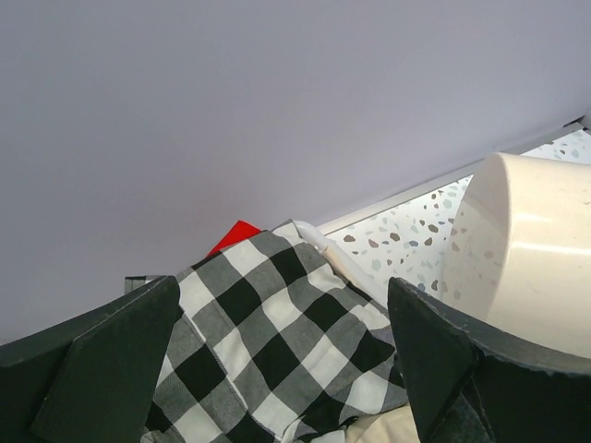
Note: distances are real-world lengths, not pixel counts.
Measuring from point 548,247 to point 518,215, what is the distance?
3.7cm

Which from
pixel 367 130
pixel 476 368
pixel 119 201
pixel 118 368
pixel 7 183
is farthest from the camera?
pixel 367 130

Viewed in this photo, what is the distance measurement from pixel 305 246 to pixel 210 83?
224 mm

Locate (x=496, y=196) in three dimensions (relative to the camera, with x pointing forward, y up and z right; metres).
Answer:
(0.377, 0.030, 0.206)

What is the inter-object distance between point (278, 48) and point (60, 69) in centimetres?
19.8

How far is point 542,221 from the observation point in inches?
12.75

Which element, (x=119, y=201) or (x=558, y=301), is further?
(x=119, y=201)

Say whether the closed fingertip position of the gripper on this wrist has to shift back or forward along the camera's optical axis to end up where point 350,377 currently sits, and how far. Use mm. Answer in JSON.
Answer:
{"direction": "forward", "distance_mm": 212}

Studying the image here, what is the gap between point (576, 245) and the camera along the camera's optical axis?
31.2 centimetres

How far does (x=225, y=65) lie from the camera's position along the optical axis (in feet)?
1.17

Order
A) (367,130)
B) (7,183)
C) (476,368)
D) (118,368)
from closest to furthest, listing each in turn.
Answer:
(476,368)
(118,368)
(7,183)
(367,130)

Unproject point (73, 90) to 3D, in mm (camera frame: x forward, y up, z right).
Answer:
(313, 117, -200)

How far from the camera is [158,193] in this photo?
44.4 centimetres

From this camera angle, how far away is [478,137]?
2.229 ft

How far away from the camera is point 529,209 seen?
331 millimetres

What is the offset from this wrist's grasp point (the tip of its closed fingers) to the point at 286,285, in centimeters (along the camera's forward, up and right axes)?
(27.5, -4.7, -0.9)

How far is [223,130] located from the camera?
1.362 feet

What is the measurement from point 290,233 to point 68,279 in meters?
0.31

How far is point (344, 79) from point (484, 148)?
42.5cm

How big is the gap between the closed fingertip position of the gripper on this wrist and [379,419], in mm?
258

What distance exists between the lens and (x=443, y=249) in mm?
596

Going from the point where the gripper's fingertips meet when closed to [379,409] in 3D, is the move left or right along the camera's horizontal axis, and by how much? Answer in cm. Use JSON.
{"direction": "right", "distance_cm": 8.2}

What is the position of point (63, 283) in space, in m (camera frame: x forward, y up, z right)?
(0.488, -0.081, -0.327)

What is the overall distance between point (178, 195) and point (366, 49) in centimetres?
29.0

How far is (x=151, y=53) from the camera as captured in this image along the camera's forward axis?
31.8 centimetres

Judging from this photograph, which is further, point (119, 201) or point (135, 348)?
point (119, 201)

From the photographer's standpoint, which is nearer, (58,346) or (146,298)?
(58,346)
